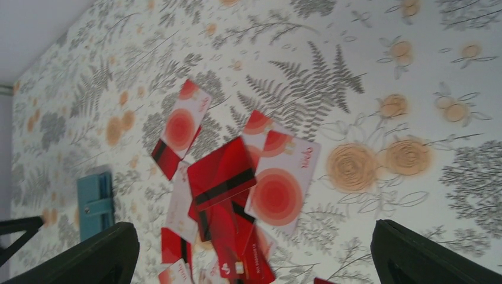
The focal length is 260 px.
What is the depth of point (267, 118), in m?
0.252
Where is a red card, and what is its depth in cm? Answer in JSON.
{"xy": [222, 173], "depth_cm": 27.6}
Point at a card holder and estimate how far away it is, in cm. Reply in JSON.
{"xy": [93, 184], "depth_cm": 38.3}
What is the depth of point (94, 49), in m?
0.458
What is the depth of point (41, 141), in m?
0.557
